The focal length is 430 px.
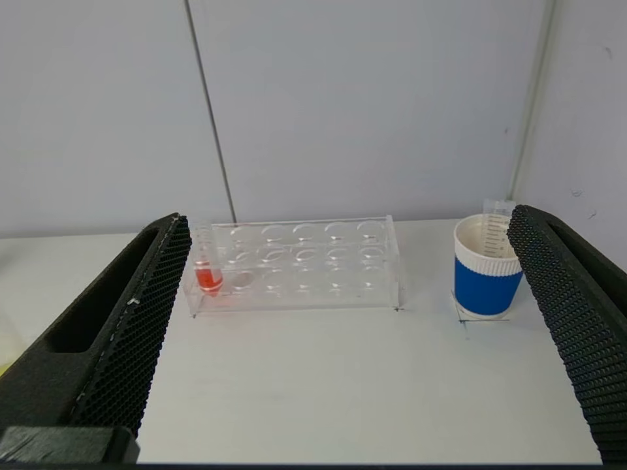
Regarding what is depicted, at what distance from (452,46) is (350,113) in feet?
0.46

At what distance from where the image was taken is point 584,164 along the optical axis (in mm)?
434

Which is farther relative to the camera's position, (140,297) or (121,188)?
(121,188)

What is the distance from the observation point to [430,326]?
44.2 cm

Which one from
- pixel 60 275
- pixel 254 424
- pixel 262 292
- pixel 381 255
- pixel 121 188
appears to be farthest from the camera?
pixel 121 188

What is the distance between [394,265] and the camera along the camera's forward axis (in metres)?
0.48

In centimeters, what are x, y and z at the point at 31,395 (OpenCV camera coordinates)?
(-4.6, 2.6, 6.8)

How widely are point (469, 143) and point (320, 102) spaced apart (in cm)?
20.5

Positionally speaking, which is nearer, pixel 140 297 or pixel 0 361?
pixel 140 297

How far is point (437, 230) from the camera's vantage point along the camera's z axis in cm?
57.9

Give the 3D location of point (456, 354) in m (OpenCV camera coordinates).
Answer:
(0.139, 0.116, 0.410)

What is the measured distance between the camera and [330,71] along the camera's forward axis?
512 mm

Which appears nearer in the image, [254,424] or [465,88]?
[254,424]

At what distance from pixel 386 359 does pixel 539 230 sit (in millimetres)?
326

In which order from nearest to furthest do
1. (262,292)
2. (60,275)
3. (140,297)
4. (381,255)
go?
1. (140,297)
2. (262,292)
3. (381,255)
4. (60,275)

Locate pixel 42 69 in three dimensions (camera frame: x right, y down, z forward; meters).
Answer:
(-0.330, -0.202, 0.519)

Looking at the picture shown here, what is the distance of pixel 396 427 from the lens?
1.163 feet

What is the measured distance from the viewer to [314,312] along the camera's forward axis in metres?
0.47

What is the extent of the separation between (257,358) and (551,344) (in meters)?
0.29

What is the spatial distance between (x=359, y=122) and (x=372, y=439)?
1.223 ft

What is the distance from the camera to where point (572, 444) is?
0.33 metres

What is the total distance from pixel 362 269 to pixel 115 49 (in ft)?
1.28

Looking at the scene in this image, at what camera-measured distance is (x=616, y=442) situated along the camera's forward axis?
7.9 centimetres
